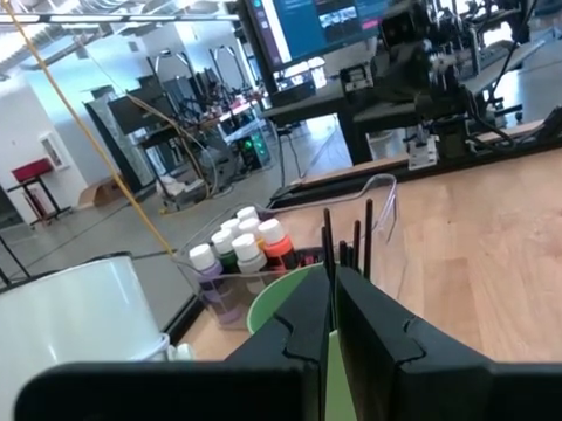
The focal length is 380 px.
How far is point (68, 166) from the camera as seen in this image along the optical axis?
224.91 inches

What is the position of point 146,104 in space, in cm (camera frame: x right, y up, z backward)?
(-153.0, 121.0, -437.5)

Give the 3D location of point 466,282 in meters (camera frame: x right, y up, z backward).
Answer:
(0.195, -0.076, -0.391)

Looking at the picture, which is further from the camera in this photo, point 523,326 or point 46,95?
point 46,95

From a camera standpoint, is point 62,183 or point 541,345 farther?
point 62,183

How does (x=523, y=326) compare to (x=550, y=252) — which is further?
(x=550, y=252)

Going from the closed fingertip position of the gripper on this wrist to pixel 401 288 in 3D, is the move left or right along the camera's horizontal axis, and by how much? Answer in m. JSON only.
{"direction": "right", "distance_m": 0.122}

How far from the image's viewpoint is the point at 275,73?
1.23 metres

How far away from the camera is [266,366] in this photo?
0.04 m

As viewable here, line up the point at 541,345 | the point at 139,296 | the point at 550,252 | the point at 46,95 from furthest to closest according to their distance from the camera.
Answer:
1. the point at 46,95
2. the point at 550,252
3. the point at 541,345
4. the point at 139,296

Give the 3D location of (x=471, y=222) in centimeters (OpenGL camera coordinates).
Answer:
(25.1, -1.6, -49.1)

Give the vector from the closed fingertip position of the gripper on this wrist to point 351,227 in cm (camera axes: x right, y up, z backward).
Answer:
(10.1, -0.7, -49.8)

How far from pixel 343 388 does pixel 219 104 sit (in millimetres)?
5091

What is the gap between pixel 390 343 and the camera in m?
0.06

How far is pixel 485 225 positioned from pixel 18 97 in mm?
6507

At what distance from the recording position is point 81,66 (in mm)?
5191

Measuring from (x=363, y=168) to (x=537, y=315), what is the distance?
52.7 centimetres

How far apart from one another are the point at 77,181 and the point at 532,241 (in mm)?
6346

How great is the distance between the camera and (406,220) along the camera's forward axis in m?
0.56

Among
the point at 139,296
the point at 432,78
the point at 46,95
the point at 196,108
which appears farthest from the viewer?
the point at 46,95

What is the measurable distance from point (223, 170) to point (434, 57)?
4.52 meters

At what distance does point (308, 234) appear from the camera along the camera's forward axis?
2.124 ft

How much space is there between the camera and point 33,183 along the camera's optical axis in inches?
224.73

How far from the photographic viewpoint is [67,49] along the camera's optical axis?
4.97 m

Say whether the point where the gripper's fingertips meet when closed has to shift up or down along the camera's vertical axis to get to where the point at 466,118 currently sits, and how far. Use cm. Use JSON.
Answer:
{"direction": "up", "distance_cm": 18.0}

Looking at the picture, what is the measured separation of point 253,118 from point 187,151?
43.86 inches

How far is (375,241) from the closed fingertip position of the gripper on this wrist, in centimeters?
25.8
